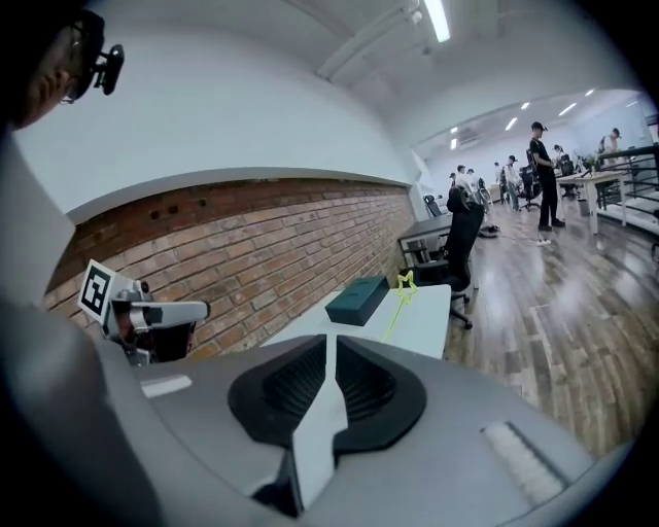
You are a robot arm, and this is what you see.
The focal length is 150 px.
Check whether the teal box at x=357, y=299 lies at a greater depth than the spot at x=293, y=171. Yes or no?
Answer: no
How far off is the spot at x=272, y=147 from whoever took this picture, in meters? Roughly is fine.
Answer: 0.59
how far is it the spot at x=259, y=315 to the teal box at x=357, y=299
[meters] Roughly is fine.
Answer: 0.40
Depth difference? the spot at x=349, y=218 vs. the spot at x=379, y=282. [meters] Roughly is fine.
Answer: 0.56
